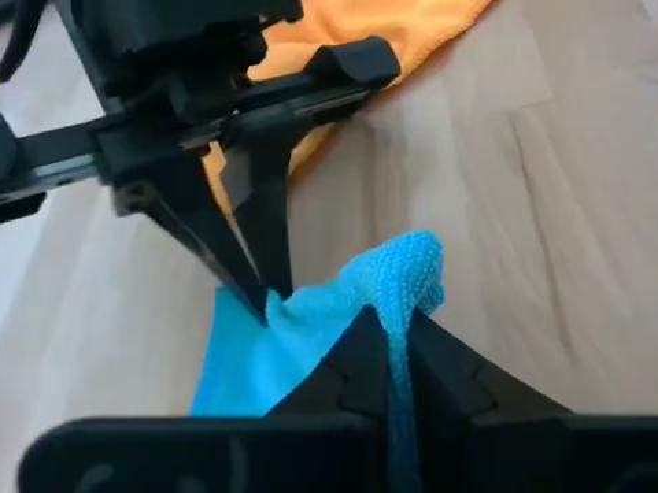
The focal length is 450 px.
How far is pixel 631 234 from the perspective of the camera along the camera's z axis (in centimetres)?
15.1

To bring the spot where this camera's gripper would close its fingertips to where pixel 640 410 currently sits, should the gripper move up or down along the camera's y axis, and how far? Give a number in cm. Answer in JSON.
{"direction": "down", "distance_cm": 2.9}

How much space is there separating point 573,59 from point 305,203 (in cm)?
14.2

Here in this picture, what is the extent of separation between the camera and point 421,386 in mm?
78

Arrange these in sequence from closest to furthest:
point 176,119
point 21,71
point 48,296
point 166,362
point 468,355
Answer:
point 468,355, point 176,119, point 166,362, point 48,296, point 21,71

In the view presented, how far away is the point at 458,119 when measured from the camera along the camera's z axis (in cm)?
20.8

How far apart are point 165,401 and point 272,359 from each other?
0.058 m

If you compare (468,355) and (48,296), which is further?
(48,296)

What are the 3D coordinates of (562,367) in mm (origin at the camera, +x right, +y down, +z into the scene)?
(77, 40, 141)

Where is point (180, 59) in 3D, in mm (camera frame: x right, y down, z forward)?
(-51, -65, 155)

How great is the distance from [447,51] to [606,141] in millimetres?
100

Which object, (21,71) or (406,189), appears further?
(21,71)

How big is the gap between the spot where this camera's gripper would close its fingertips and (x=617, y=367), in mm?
82

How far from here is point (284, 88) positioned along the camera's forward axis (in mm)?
186

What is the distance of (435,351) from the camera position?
7.8 cm

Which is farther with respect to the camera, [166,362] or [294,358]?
[166,362]

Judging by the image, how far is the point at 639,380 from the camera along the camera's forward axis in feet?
0.427

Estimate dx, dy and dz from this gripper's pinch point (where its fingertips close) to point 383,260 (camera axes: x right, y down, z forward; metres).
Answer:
(-0.002, -0.016, 0.001)

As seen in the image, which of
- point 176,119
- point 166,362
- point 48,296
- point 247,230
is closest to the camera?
point 176,119

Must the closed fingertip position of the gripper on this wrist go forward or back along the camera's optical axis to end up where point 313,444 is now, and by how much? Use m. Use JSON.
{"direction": "back", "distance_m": 0.074}

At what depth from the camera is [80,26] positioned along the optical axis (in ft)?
0.512

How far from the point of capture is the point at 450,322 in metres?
0.164

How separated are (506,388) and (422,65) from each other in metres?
0.211

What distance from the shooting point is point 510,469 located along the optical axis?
46 mm

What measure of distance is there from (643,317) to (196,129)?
17.0cm

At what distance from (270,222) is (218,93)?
5.3 centimetres

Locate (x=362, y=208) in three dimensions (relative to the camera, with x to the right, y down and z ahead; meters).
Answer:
(0.016, -0.017, 0.206)
